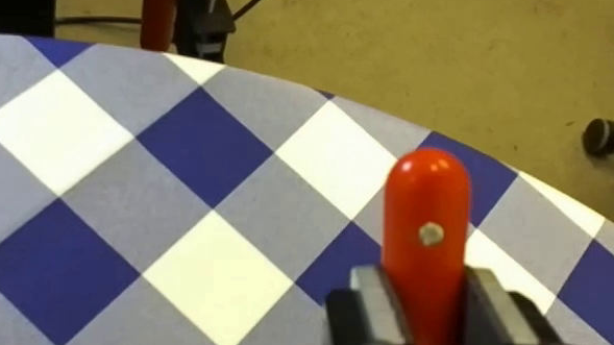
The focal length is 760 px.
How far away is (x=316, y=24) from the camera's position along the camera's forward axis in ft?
4.91

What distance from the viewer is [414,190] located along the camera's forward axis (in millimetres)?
162

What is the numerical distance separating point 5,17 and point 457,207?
0.41m

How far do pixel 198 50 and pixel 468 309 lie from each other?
27.9 cm

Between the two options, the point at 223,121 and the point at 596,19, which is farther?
the point at 596,19

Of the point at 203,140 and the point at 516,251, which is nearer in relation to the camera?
the point at 203,140

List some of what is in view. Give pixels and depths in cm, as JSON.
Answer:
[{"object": "spoon", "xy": [426, 208], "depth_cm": 16.2}]

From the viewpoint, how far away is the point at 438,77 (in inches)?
60.08

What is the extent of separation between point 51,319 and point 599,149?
143.5cm

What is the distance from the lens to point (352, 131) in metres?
0.35

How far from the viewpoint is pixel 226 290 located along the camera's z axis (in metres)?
0.29

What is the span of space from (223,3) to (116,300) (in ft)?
0.66

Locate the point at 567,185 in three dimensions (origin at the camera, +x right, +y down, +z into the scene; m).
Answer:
(0.495, 0.026, 1.477)

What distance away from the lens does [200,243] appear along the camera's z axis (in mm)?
296

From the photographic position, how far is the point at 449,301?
166 mm

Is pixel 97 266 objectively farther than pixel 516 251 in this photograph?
No

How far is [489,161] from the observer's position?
36.5cm

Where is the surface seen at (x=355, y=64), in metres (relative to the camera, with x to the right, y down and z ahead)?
(0.092, -0.205, 1.480)
